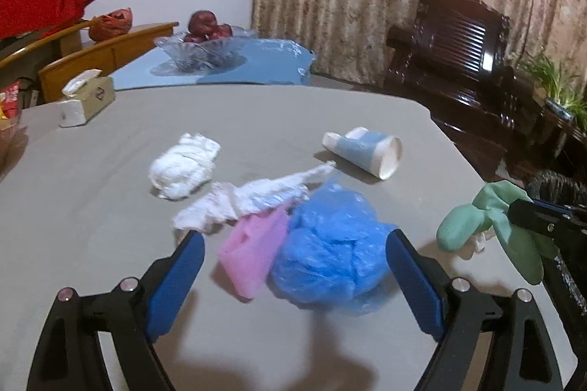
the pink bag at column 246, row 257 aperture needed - 1.4 in
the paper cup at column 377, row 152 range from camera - 10.0 in
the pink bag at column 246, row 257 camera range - 6.0 in
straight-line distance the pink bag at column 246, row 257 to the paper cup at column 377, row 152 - 6.7 in
